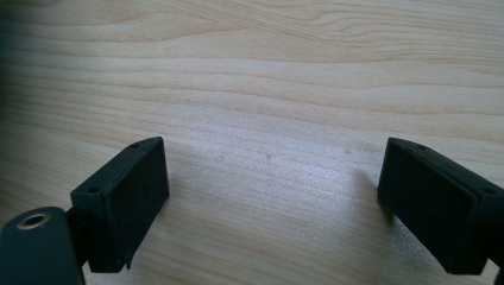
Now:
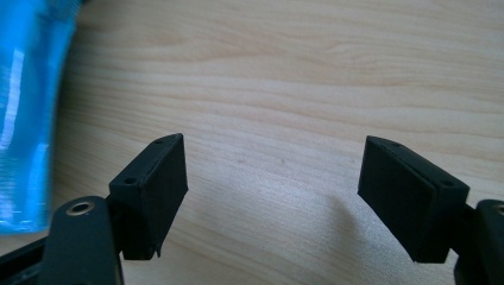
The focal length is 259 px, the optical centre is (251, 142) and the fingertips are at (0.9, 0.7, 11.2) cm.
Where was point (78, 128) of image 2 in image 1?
[16, 131]
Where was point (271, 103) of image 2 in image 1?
[251, 88]
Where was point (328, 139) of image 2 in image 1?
[319, 128]
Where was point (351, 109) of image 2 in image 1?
[343, 91]
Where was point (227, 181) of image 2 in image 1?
[204, 185]
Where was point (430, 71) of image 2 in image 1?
[428, 42]
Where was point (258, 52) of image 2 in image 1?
[233, 27]
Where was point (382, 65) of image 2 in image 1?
[374, 37]
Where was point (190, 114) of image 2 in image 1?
[156, 106]
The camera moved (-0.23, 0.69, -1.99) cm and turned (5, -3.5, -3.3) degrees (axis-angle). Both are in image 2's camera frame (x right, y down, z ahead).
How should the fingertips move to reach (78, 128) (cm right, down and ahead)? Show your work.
In image 1: (16, 131)
Lens distortion: small
Without the rotation = (16, 131) rotated by (-5, 3.5, 3.3) degrees = (44, 141)
Disparity in x = 44 - 78 = -34 px
Pixels from centre = 44 - 251 = -207 px
Depth = (focal length * move right - pixels from centre * move ahead) / disparity = (259 * (-0.23) - (-207) * (-1.99)) / (-34) = (-59.57 - 411.93) / (-34) = -471.5 / (-34) = 13.9 cm
Right of the camera = (x - centre x) * depth / focal length = (78 - 251) * 13.9 / 259 = -9.3 cm
Down from the camera = (y - centre y) * depth / focal length = (128 - 142) * 13.9 / 259 = -0.8 cm
From the fingertips = (right, down, depth) - fingertips = (-9.3, -0.8, 13.9) - (0.9, 0.7, 11.2) = (-10.2, -1.5, 2.7) cm
Between the fingers? no
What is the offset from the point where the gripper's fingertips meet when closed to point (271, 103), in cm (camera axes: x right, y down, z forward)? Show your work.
In image 1: (251, 88)
Lens distortion: small
Without the rotation = (251, 88) rotated by (-5, 3.5, 3.3) degrees = (269, 112)
Disparity in y = 112 - 103 = 9 px, too small to triangulate
Depth by eye: about 14.4 cm
Right of the camera = (x - centre x) * depth / focal length = (271 - 251) * 14.4 / 259 = 1.1 cm
Down from the camera = (y - centre y) * depth / focal length = (103 - 142) * 14.4 / 259 = -2.2 cm
From the fingertips = (right, down, depth) - fingertips = (1.1, -2.2, 14.4) - (0.9, 0.7, 11.2) = (0.2, -2.9, 3.2) cm
Between the fingers? no
